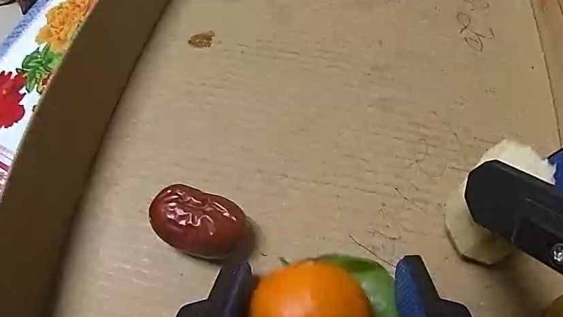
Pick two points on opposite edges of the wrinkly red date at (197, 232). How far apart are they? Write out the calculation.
Real size ~ 2.0 cm
Edges: (190, 256), (209, 193)
Size in pixels = sqrt((209 - 190)**2 + (256 - 193)**2) = 66 px
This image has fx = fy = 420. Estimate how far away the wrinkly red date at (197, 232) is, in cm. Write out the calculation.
Distance = focal length * real size / size in pixels = 420 * 2.0 / 66 = 12.7 cm
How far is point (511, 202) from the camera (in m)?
0.106
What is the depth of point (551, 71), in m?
0.189
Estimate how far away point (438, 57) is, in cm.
18.2
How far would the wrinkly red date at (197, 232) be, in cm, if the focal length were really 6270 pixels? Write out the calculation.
Distance = focal length * real size / size in pixels = 6270 * 2.0 / 66 = 190.0 cm
